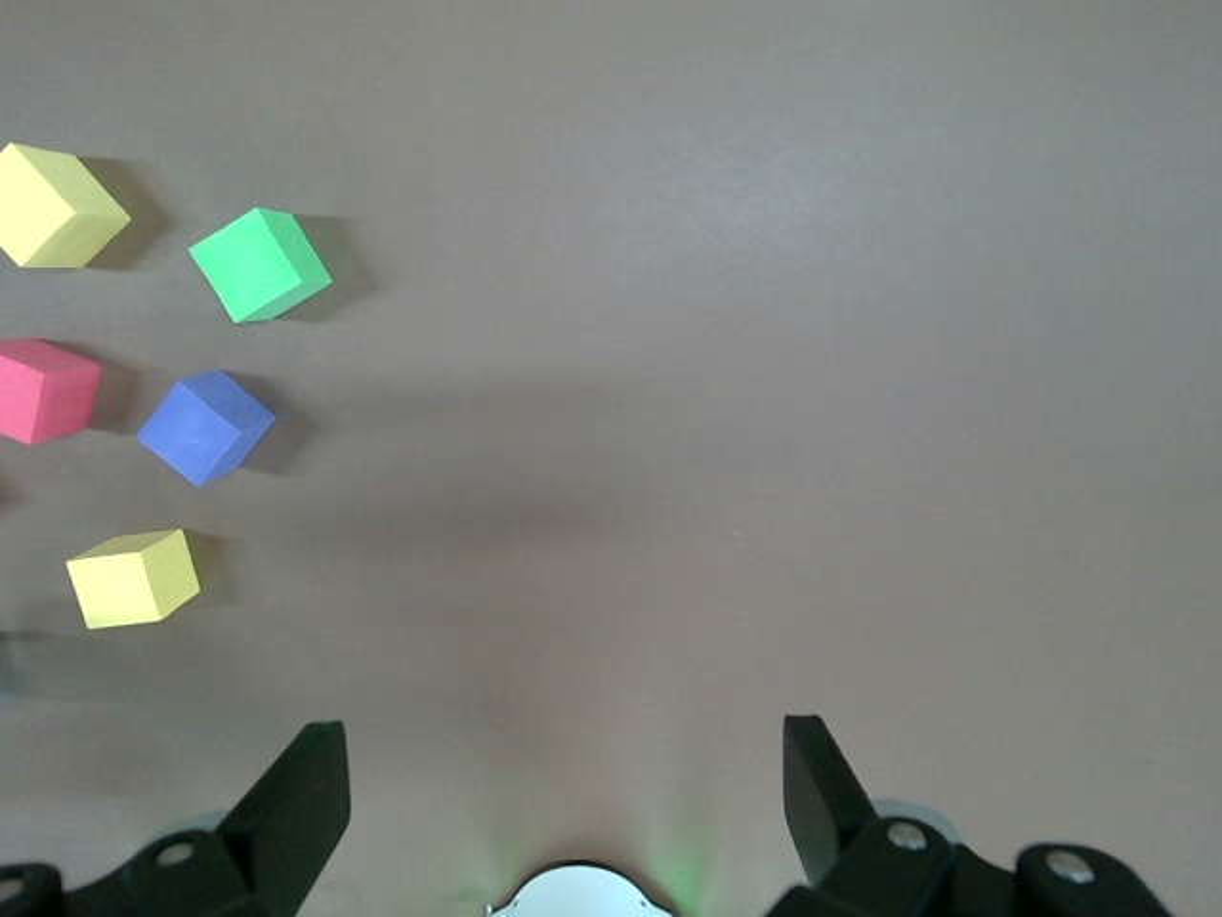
If the photo were rotated 90 degrees clockwise, which would be further left: the green cube at (260, 266) or the purple block at (205, 426)?
A. the green cube
B. the purple block
Answer:
B.
Does the purple block at (205, 426) come after or before the image centre in a right-to-left scan?
A. after
B. before
Answer:
A.
